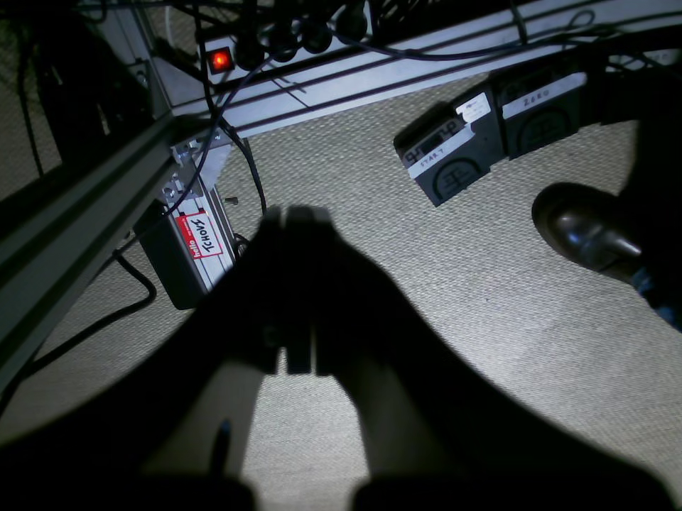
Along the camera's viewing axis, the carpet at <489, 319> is 0.755 m out.
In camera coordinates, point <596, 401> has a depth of 0.917 m.
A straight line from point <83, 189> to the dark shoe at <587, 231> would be 0.641 m long.
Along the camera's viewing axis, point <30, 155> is 0.535 m out.
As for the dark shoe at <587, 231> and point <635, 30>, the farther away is the dark shoe at <587, 231>.
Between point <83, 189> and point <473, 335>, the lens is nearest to point <83, 189>.
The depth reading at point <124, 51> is 0.400 m.
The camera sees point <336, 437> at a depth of 0.938 m.
